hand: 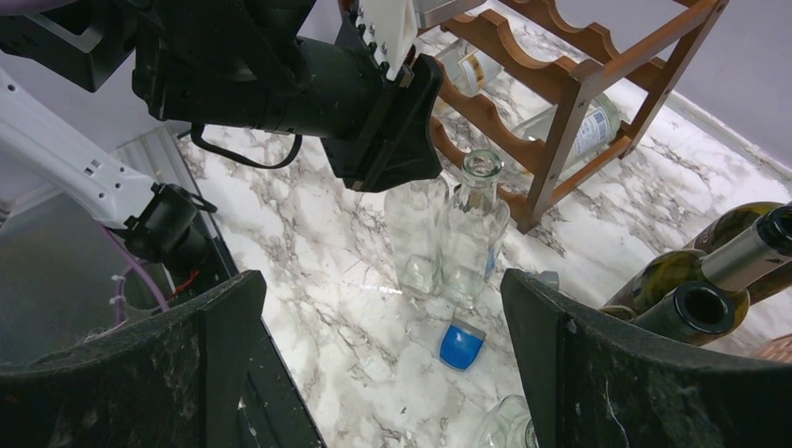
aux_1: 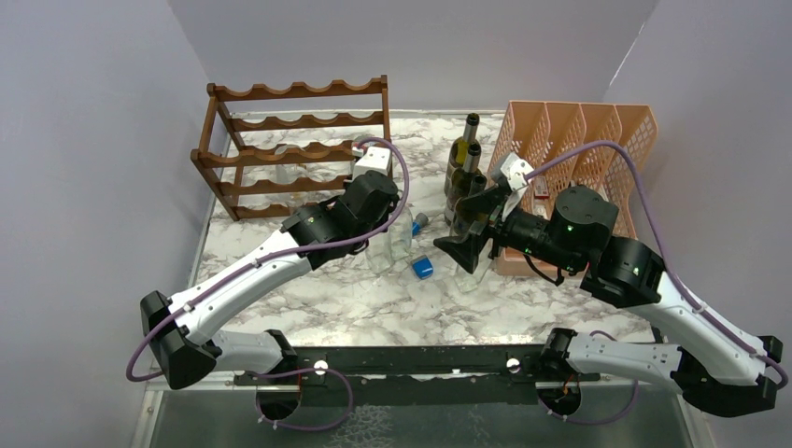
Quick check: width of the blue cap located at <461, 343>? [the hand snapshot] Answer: 4.4 centimeters, roughly.
